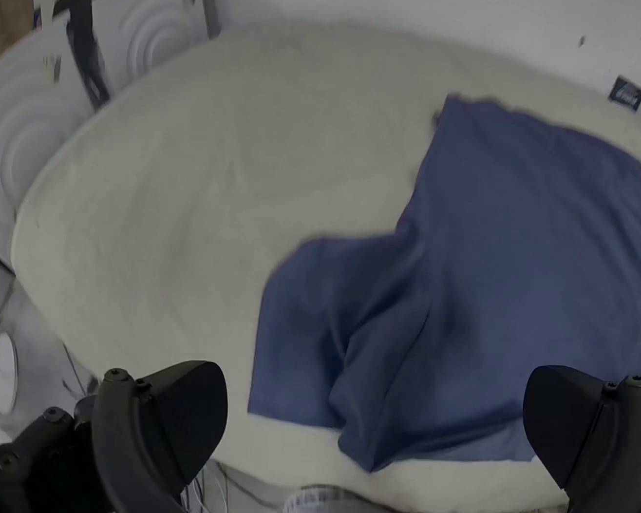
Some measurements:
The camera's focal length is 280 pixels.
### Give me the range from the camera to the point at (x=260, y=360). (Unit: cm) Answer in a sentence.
From where the picture was taken, the point at (x=260, y=360) is about 21.9 centimetres away.

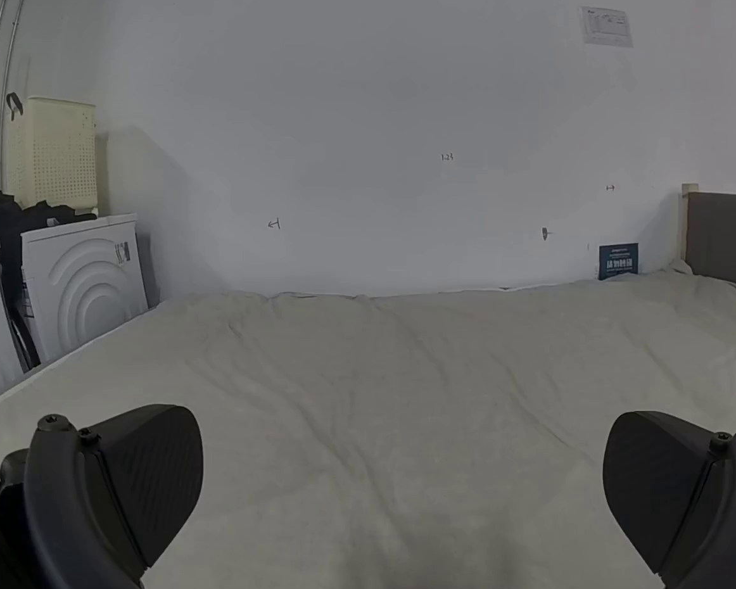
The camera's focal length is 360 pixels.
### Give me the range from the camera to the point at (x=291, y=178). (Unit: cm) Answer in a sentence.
From where the picture was taken, the point at (x=291, y=178) is about 123.5 centimetres away.

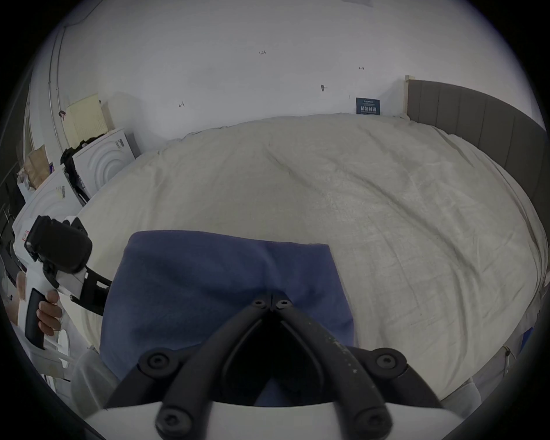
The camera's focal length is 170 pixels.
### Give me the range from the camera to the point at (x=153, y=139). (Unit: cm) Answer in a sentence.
From where the picture was taken, the point at (x=153, y=139) is about 106.1 centimetres away.

